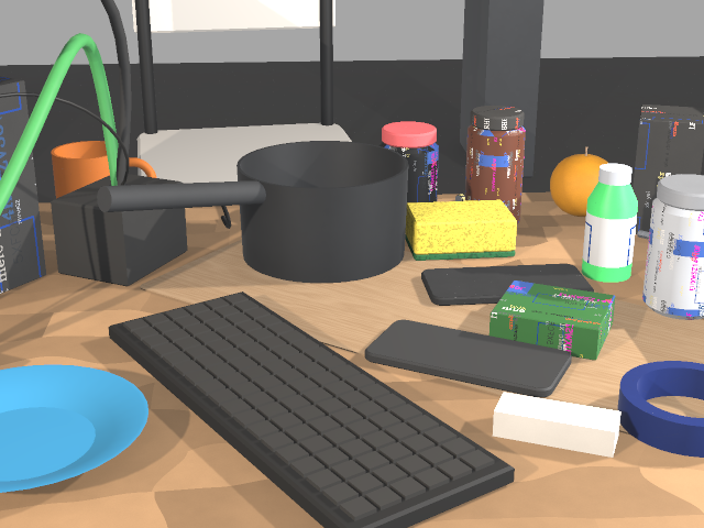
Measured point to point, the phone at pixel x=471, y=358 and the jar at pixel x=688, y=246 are 21.9cm apart.
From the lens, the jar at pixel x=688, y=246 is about 91.7cm away.
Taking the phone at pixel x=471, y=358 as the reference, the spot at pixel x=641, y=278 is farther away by 17.9cm.
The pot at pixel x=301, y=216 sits 100.2cm from the camera.
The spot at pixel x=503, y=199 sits 114.6cm from the camera.
